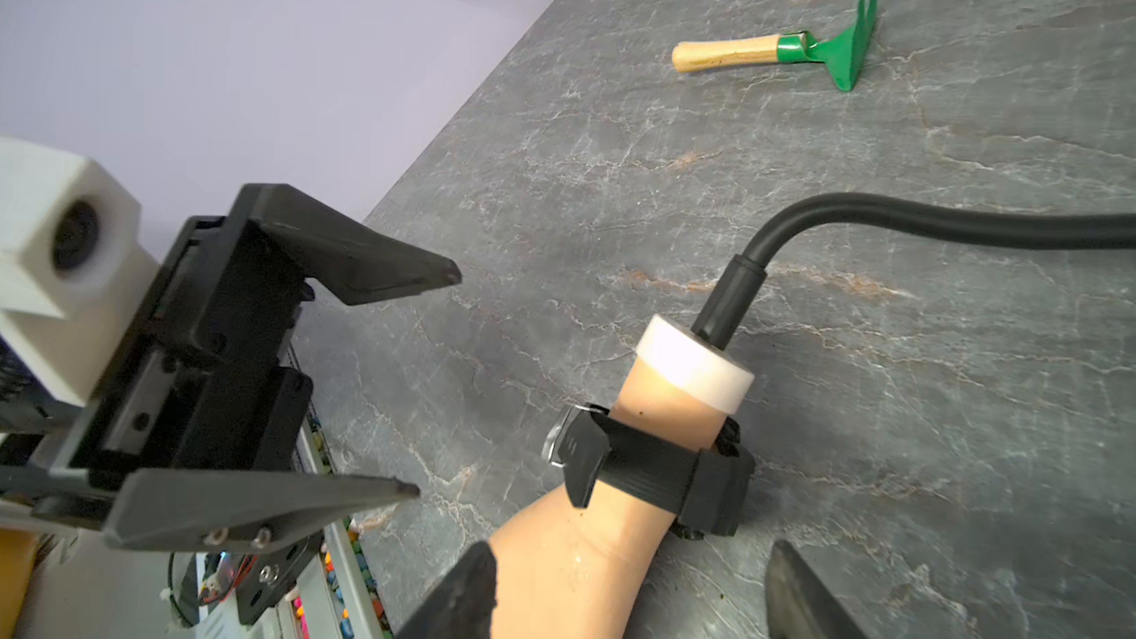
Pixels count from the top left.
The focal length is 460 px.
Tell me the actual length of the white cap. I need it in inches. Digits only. 1.8
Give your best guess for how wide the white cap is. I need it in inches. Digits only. 0.7
